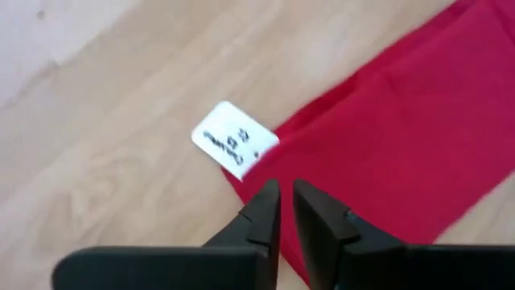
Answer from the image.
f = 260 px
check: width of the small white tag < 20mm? no
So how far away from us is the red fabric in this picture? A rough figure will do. 193mm
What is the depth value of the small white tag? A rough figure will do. 180mm
